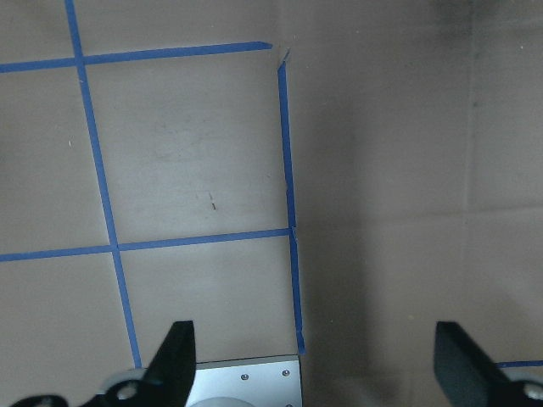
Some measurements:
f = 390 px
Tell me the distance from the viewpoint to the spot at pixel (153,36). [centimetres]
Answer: around 46.8 centimetres
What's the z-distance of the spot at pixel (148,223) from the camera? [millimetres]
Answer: around 523 millimetres
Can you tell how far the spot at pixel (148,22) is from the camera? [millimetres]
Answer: around 464 millimetres
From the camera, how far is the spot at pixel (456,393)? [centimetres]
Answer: around 12.9 centimetres
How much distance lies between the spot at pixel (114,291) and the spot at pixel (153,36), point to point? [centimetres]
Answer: around 33.9 centimetres
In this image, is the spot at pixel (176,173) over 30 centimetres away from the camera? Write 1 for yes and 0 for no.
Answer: 1
